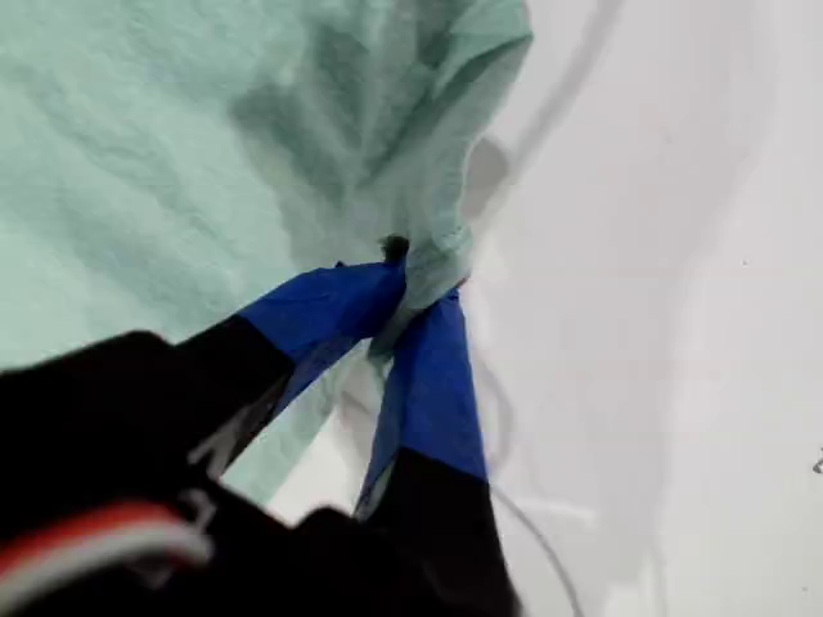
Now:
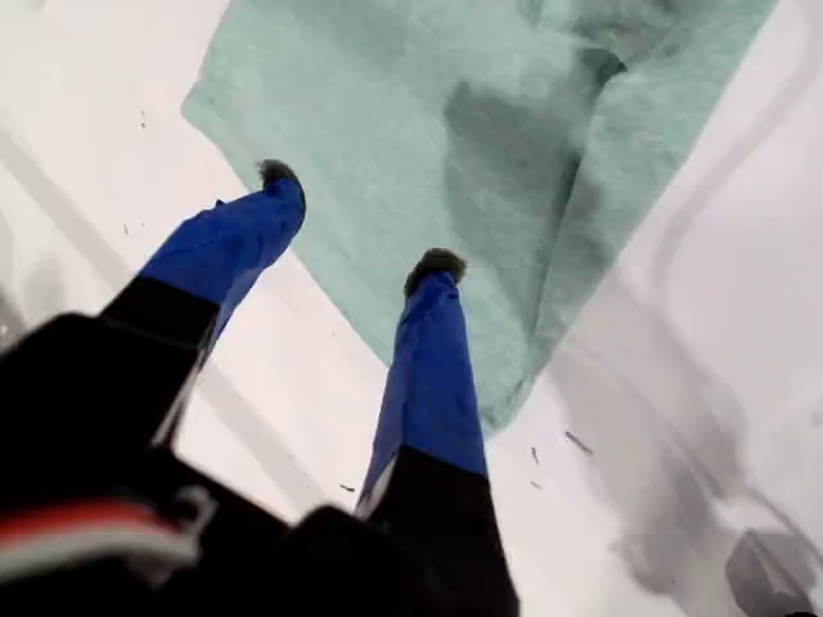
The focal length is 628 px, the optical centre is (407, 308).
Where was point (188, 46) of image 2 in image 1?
out of view
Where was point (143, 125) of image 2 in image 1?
out of view
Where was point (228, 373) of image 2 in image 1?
out of view
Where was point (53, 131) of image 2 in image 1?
out of view
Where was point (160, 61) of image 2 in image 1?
out of view
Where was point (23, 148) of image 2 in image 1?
out of view
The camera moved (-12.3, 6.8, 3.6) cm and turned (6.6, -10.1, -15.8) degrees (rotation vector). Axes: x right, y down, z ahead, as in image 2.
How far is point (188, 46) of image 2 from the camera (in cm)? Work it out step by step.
In image 1: out of view, so can't triangulate
Estimated depth ≈ 36.1 cm
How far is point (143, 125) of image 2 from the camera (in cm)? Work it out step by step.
In image 1: out of view, so can't triangulate
Estimated depth ≈ 39.8 cm
